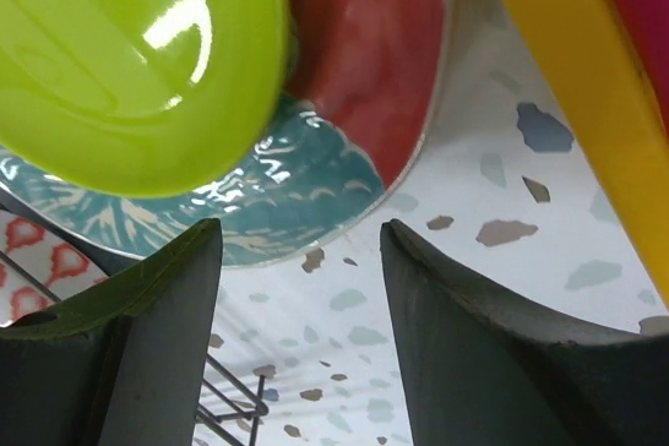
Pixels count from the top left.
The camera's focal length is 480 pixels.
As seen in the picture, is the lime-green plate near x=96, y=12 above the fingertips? yes
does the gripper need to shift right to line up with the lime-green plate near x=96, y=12 no
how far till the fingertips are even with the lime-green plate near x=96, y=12 5.8 centimetres
